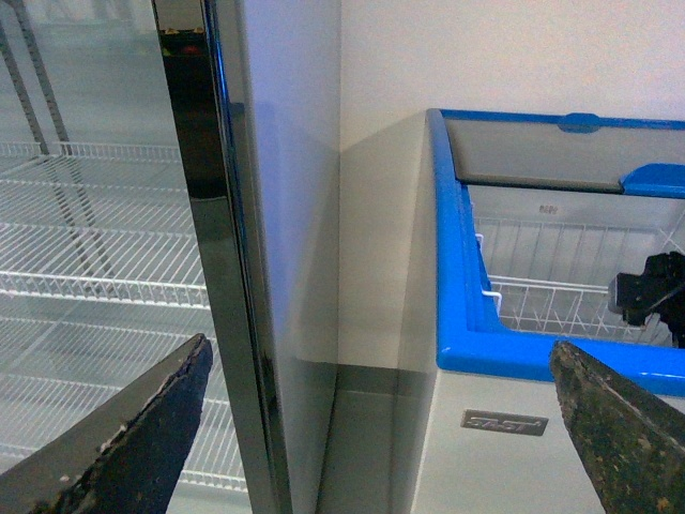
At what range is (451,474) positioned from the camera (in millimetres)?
416

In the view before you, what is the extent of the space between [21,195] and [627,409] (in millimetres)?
862

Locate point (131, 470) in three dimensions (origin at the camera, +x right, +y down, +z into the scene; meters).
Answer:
(-0.034, 0.034, 0.069)

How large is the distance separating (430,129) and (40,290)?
22.86 inches

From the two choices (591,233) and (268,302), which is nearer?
(268,302)

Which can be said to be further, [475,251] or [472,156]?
[472,156]

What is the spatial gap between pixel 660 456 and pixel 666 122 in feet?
2.935

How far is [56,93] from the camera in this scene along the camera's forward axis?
0.751 metres

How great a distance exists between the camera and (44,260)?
0.563m

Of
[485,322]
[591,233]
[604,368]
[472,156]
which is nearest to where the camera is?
[604,368]

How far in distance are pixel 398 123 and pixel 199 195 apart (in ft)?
1.913

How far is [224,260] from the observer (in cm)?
32.7

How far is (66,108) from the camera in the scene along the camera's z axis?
765 millimetres

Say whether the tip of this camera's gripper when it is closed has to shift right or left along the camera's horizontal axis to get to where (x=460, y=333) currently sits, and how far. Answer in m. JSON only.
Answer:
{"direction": "right", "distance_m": 0.086}

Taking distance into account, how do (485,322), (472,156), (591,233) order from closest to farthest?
(485,322), (472,156), (591,233)

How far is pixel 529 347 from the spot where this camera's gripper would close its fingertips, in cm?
27.1

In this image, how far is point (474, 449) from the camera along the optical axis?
39.0 centimetres

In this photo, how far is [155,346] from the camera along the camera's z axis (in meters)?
0.889

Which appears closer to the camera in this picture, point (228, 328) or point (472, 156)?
point (228, 328)

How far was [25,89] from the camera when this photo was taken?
750 millimetres

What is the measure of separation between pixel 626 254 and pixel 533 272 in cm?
17.2

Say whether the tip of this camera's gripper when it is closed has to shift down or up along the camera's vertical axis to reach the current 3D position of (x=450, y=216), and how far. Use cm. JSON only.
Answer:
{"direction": "up", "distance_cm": 7.1}

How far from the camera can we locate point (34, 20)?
0.682 metres

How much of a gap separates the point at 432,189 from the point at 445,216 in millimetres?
97

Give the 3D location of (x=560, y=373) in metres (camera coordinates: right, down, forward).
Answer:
(0.050, 0.025, 0.096)

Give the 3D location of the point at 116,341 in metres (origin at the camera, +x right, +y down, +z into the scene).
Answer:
(-0.477, 0.164, 0.896)

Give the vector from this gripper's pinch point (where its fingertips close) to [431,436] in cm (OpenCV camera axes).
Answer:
(7.3, 13.7, 28.7)
